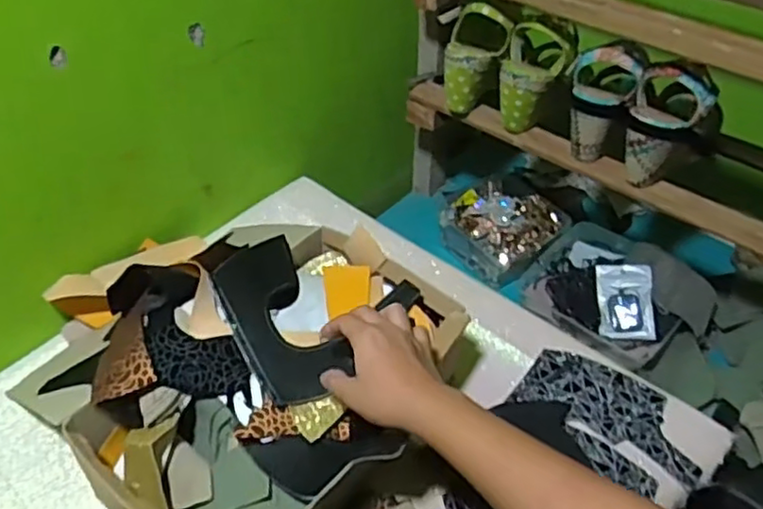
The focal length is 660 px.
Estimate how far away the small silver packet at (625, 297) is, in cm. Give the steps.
Edge pixels: (625, 263), (625, 340)
True size ≈ 10.2 cm
Size in pixels = 340 - 263 = 77 px
Distance from the camera = focal length * true size / size in pixels = 660 * 10.2 / 77 = 87.4 cm
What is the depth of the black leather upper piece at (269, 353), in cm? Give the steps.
Edge pixels: (238, 251), (325, 395)
True size ≈ 16.1 cm
Size in pixels = sqrt((325 - 238)^2 + (395 - 251)^2) = 168 px
Distance from the camera = focal length * true size / size in pixels = 660 * 16.1 / 168 = 63.3 cm
